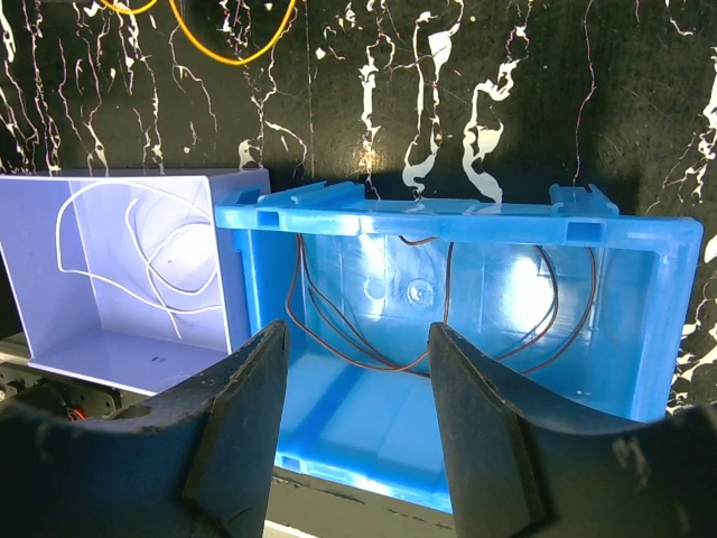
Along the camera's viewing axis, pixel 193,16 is 31 cm out.
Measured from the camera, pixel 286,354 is 14 cm away.
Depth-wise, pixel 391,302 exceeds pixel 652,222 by 17 cm.
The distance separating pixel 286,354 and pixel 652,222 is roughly 13 cm.
